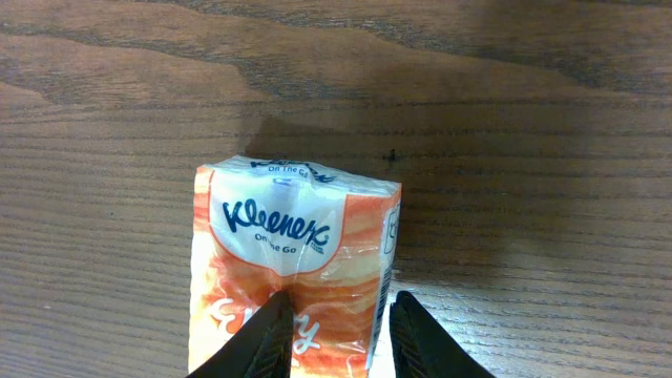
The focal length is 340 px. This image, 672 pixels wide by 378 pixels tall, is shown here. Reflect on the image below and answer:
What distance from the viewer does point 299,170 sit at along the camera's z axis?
85mm

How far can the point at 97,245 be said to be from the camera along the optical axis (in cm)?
13.1

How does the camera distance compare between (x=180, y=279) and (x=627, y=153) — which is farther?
(x=180, y=279)

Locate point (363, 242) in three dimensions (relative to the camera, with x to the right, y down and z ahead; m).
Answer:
(0.006, 0.012, 0.079)

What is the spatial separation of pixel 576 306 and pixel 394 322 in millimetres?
54

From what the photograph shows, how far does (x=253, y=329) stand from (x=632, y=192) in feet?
0.331

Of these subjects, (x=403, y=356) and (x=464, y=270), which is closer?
(x=403, y=356)

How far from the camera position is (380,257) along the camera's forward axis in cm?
8.0

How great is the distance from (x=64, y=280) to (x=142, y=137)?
0.240 ft

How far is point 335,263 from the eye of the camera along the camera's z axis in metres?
0.081

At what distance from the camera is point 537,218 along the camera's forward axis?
95 millimetres

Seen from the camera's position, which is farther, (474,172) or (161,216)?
(161,216)

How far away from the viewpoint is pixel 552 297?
98 mm

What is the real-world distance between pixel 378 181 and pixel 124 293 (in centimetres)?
11.1

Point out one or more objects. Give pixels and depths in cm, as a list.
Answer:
- table (525, 158): 9.3 cm
- pack (285, 225): 8.1 cm

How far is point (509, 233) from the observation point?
0.097 meters

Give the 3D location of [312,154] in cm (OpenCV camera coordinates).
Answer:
(-0.8, -1.1, 10.6)

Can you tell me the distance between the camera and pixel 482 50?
0.091 m
